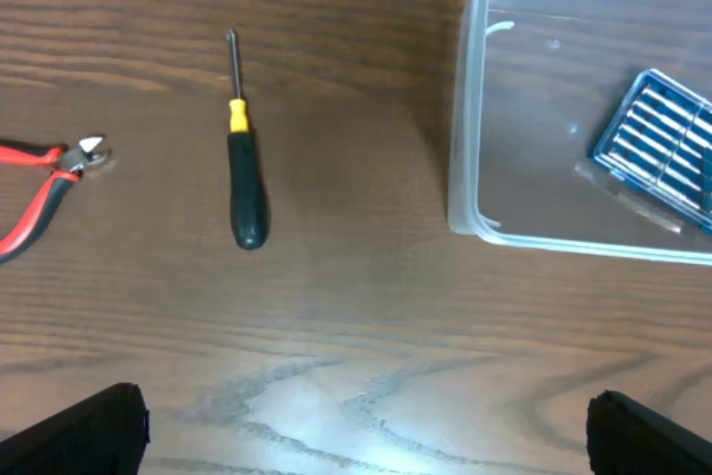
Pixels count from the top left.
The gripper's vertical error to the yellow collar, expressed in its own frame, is 2.0 cm up.
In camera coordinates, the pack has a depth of 32.4 cm.
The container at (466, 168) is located 25.0 cm from the end effector's fingertips.
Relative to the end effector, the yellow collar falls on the left.
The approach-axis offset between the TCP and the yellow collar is 24.3 cm.
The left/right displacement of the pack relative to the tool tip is 23.8 cm right.
